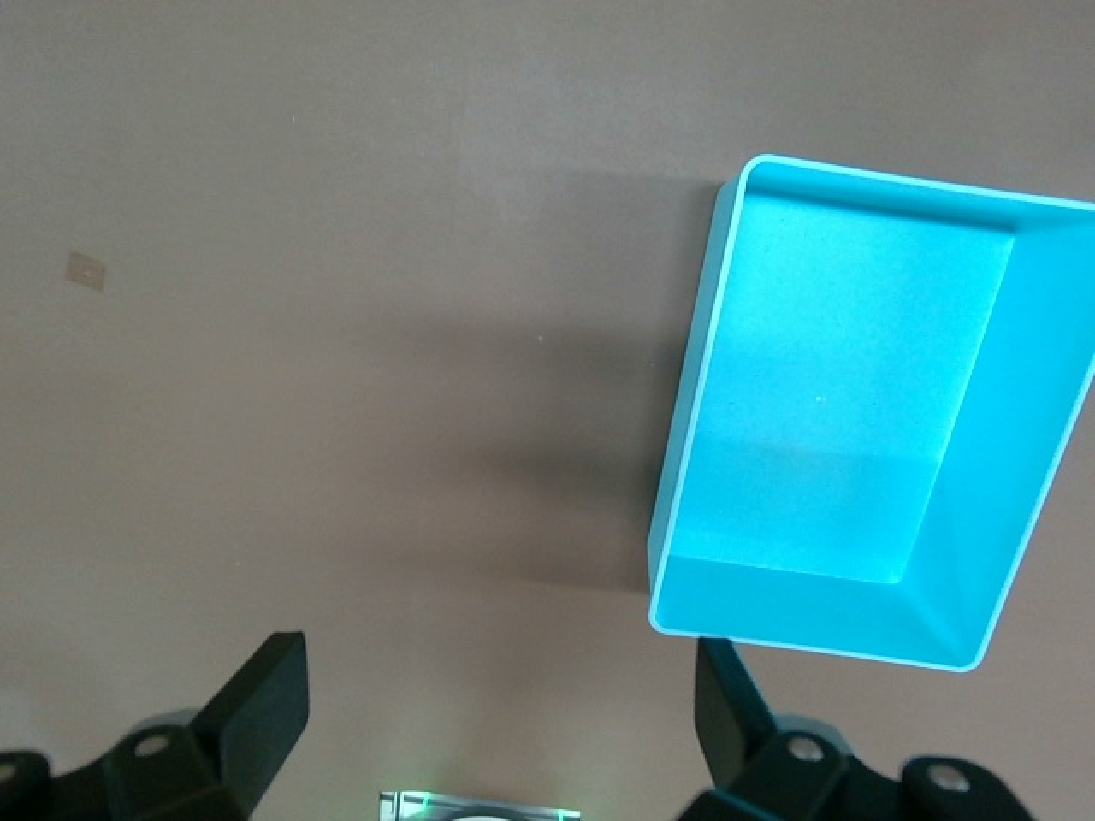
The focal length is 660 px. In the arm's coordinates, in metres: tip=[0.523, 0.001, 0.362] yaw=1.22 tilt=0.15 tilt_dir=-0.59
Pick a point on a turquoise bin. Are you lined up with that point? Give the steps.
Turquoise bin: pixel (892, 354)
Spot straight below the gripper: (548, 369)
Gap right in the image ≈ 0.264 m
Gap up in the image ≈ 0.009 m
Image right, in the arm's axes = (cos(yaw), sin(yaw)) = (cos(1.22), sin(1.22)) = (0.344, 0.939)
Image up, in the arm's axes = (-sin(yaw), cos(yaw)) = (-0.939, 0.344)
Move = gap right × image right + gap up × image up = 0.264 × (0.344, 0.939) + 0.009 × (-0.939, 0.344) = (0.082, 0.251) m
Target = tip + move = (0.523, 0.001) + (0.082, 0.251) = (0.605, 0.252) m
Distance to move = √(0.082² + 0.251²) = 0.264 m
Lined up (within 0.02 m)? 0.264 ≥ 0.02, so no
